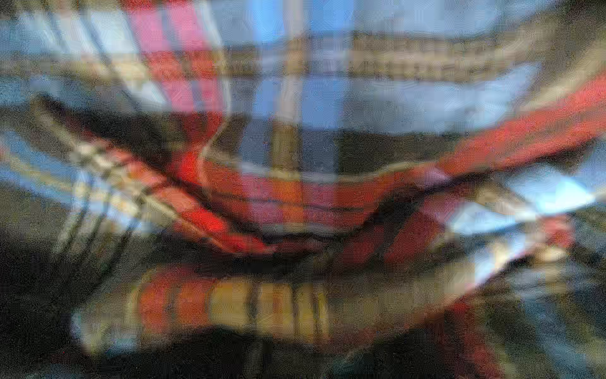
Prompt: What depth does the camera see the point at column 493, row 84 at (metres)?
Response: Maybe 0.062 metres.

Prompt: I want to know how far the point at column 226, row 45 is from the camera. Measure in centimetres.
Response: About 6.2 centimetres.

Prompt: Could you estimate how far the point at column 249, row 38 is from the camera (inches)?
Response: About 2.4 inches from the camera.

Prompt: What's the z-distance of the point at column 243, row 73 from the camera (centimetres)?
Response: Depth: 6.6 centimetres.

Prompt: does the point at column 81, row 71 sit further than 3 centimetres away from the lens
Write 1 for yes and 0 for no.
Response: 1

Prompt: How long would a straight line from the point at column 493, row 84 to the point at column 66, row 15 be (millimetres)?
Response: Somewhere around 125 millimetres.

